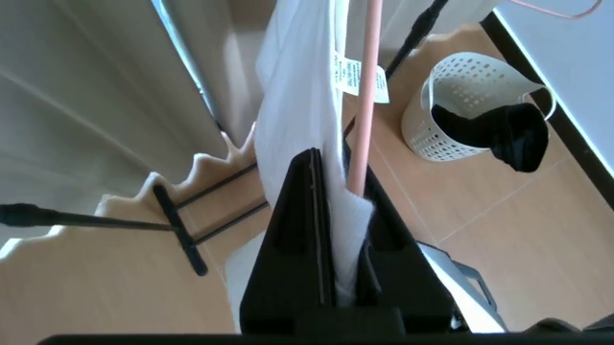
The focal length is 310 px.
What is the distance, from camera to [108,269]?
4.014 ft

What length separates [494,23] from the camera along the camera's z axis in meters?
1.517

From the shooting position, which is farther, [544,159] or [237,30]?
[544,159]

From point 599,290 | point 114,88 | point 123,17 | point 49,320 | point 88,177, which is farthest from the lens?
point 599,290

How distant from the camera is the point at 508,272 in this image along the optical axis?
133.7cm

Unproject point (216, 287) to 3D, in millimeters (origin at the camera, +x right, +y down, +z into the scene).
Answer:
(-352, 457, 1240)

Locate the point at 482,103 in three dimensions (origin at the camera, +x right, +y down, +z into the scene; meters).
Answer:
(0.757, -0.296, 1.336)

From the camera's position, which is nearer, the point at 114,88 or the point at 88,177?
the point at 114,88

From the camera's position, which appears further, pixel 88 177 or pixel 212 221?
pixel 212 221

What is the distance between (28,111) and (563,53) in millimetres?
1795

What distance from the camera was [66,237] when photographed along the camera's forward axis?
1232 mm

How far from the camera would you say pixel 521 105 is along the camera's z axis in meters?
1.063

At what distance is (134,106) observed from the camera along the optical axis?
718 mm

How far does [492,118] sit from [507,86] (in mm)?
185

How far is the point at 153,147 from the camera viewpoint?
2.905ft

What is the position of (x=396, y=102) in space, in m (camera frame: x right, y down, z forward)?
(0.423, -0.328, 1.451)

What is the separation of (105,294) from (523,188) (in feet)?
6.006

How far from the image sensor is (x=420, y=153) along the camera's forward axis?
1.350 metres

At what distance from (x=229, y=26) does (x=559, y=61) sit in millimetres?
1464

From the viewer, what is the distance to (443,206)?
4.501ft

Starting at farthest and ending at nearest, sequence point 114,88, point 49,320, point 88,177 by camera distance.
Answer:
1. point 49,320
2. point 88,177
3. point 114,88

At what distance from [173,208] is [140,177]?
176 millimetres

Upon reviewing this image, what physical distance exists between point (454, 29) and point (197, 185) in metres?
1.433
